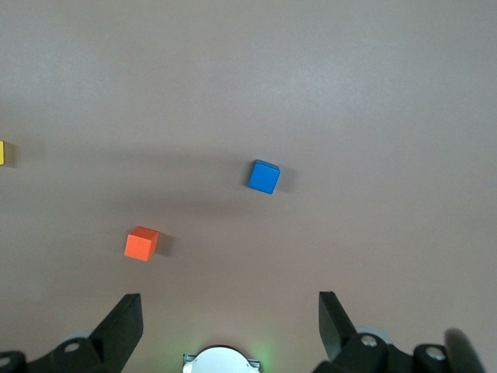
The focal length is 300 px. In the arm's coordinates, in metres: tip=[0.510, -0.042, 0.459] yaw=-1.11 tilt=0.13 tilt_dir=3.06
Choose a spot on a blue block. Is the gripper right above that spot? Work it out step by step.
Blue block: pixel (265, 176)
Spot straight below the gripper: (256, 169)
Offset right in the image ≈ 0.016 m
Offset up in the image ≈ -0.013 m
Image right, in the arm's axes = (cos(yaw), sin(yaw)) = (cos(-1.11), sin(-1.11)) = (0.445, -0.896)
Image up, in the arm's axes = (-sin(yaw), cos(yaw)) = (0.896, 0.445)
Move = offset right * image right + offset up * image up = 0.016 * (0.445, -0.896) + (-0.013) * (0.896, 0.445) = (-0.005, -0.020) m
Target = tip + move = (0.510, -0.042) + (-0.005, -0.020) = (0.505, -0.062) m
Distance to move = sqrt((-0.005)^2 + (-0.020)^2) = 0.021 m
Lined up (within 0.02 m)? 0.021 >= 0.02, so no
